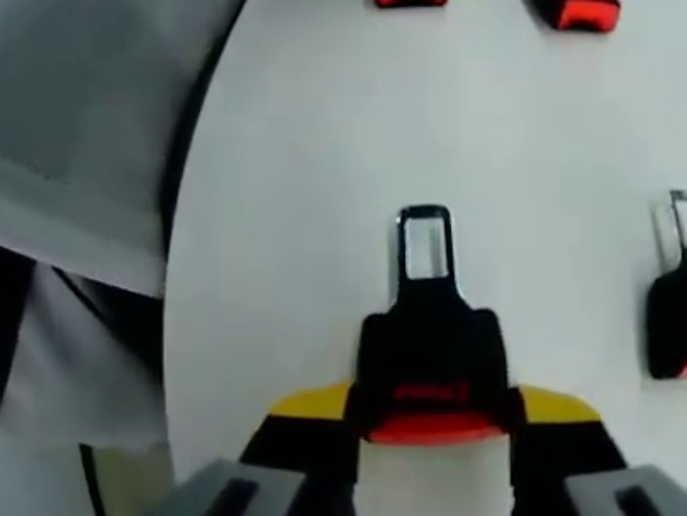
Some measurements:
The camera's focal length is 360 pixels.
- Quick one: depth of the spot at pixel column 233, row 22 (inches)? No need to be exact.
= 10
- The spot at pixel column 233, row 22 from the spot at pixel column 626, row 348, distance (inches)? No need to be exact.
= 14
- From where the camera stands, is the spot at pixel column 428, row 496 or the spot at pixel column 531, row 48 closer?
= spot at pixel column 428, row 496
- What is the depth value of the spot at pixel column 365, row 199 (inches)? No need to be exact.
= 6
